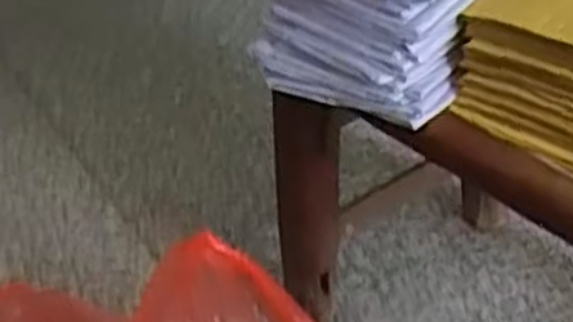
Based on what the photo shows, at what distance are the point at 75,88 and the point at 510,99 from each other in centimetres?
69.6

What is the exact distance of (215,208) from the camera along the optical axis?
104.5cm

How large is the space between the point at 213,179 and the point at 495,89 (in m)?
0.439

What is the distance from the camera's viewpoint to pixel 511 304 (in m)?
0.942

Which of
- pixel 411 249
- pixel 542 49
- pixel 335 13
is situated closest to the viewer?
pixel 542 49

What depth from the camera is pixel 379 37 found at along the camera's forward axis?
0.680 meters

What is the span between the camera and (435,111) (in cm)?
68.2

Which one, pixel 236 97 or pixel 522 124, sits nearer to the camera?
pixel 522 124

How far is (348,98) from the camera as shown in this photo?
2.275ft

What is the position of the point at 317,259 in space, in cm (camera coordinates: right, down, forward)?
(2.9, 9.2, 89.8)

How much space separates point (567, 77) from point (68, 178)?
68.8 cm

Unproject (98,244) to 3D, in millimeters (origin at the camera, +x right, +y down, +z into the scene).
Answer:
(-209, 92, 1089)

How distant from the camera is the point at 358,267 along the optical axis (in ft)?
3.240

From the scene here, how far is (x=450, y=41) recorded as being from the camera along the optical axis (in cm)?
68.7

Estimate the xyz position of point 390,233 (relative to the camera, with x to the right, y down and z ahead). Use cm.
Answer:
(11.2, 7.8, 102.1)

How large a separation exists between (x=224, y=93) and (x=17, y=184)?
0.303 m

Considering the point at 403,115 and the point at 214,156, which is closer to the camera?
the point at 403,115

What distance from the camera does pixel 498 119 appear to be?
660mm

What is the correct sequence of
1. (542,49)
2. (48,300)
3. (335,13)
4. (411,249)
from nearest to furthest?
(542,49) < (335,13) < (48,300) < (411,249)

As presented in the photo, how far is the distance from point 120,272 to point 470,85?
508 millimetres

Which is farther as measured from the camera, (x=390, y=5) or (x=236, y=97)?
(x=236, y=97)

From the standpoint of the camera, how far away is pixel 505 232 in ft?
3.295

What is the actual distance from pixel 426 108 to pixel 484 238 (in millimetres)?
367
